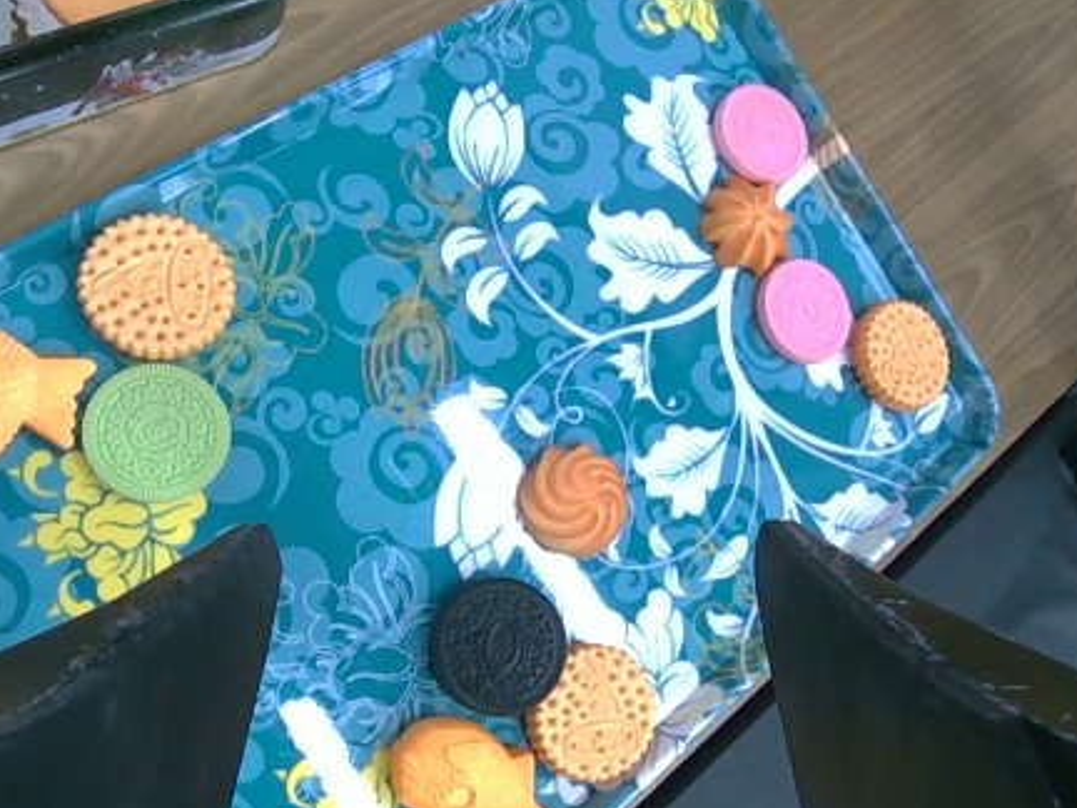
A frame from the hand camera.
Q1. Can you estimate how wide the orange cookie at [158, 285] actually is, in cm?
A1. around 4.7 cm

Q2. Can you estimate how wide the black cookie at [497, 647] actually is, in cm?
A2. around 4.5 cm

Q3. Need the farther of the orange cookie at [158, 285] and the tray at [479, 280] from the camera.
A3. the tray

